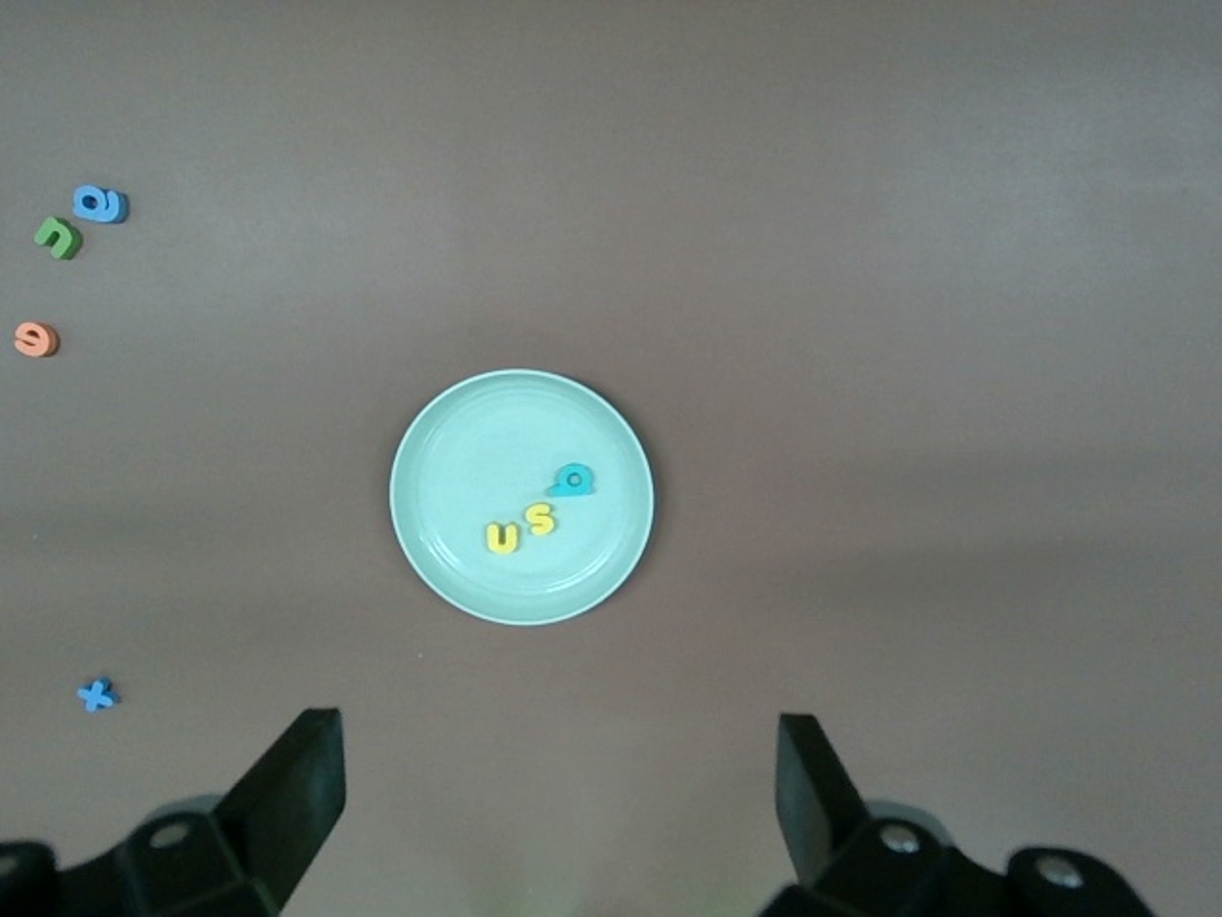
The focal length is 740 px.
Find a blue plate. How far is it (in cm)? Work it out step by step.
Location: (520, 476)
Opposite edges: (390, 497), (652, 497)
Span in pixels = 652 - 390 = 262 px
Physical span ≈ 19.8 cm
Depth = focal length × physical span / span in pixels = 740 × 19.8 / 262 = 55.9 cm
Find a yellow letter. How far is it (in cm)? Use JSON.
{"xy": [541, 520], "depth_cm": 57.5}
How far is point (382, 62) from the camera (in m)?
0.521
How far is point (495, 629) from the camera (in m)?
0.604
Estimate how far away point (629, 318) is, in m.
0.552
